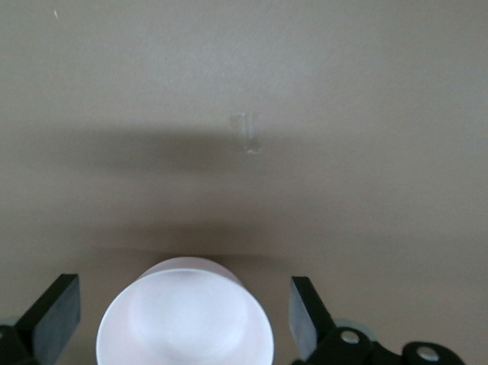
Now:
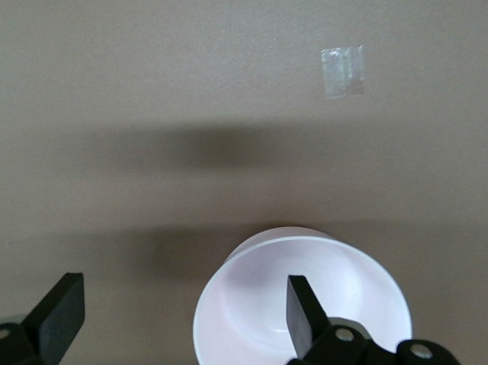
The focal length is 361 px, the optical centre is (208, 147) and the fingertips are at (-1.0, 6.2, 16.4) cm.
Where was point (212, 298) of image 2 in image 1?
[121, 311]
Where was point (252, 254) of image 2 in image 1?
[162, 277]
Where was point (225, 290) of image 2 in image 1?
[135, 306]
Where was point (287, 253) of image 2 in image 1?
[190, 281]
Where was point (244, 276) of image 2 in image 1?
[152, 295]
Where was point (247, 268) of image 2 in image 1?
[155, 288]
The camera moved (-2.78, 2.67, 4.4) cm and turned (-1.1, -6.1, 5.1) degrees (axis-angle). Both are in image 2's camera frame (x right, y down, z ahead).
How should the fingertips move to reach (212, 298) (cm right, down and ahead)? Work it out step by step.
Same point in image 1: (121, 311)
Lens distortion: small
Corrected for the turn = (121, 311) rotated by (1.1, 6.1, -5.1) degrees = (175, 305)
Shift in x = 175 - 212 = -37 px
Pixels from centre = 175 - 208 = -33 px
Depth = (focal length * move right - pixels from centre * move ahead) / shift = (361 * (-2.78) - (-33) * 4.4) / (-37) = (-1003.58 - (-145.2)) / (-37) = -858.38 / (-37) = 23.2 cm
Right of the camera = (x - centre x) * depth / focal length = (212 - 208) * 23.2 / 361 = 0.3 cm
Down from the camera = (y - centre y) * depth / focal length = (298 - 147) * 23.2 / 361 = 9.7 cm
From the fingertips = (right, down, depth) - fingertips = (0.3, 9.7, 23.2) - (-1.0, 6.2, 16.4) = (1.3, 3.5, 6.8) cm
Would closing now pinch that exact spot? no
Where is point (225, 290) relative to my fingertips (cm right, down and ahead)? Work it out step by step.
Same point in image 1: (135, 306)
Lens distortion: small
Corrected for the turn = (135, 306) rotated by (1.1, 6.1, -5.1) degrees = (188, 300)
Shift in x = 188 - 225 = -37 px
Pixels from centre = 188 - 208 = -20 px
Depth = (focal length * move right - pixels from centre * move ahead) / shift = (361 * (-2.78) - (-20) * 4.4) / (-37) = (-1003.58 - (-88)) / (-37) = -915.58 / (-37) = 24.7 cm
Right of the camera = (x - centre x) * depth / focal length = (225 - 208) * 24.7 / 361 = 1.2 cm
Down from the camera = (y - centre y) * depth / focal length = (290 - 147) * 24.7 / 361 = 9.8 cm
From the fingertips = (right, down, depth) - fingertips = (1.2, 9.8, 24.7) - (-1.0, 6.2, 16.4) = (2.2, 3.6, 8.3) cm
Would closing now pinch that exact spot? no
